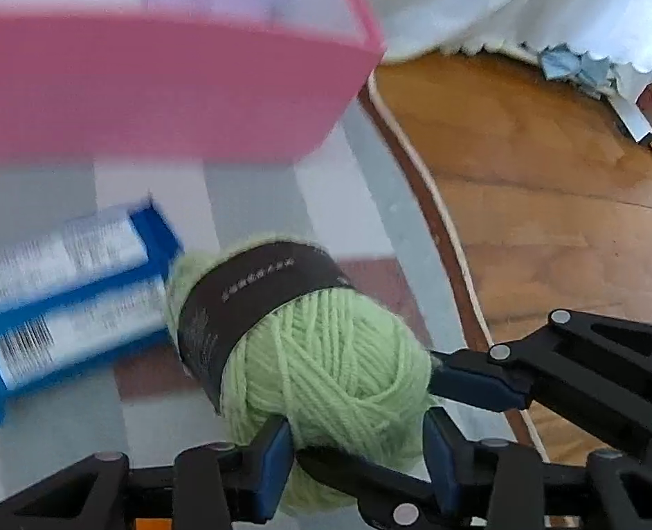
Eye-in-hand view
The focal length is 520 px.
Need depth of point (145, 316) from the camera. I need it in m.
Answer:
approx. 0.227 metres
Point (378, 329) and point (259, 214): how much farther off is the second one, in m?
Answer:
approx. 0.154 metres
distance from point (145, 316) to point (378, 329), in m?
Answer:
approx. 0.120 metres
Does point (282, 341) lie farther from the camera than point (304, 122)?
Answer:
no
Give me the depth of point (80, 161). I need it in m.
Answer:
approx. 0.275 metres
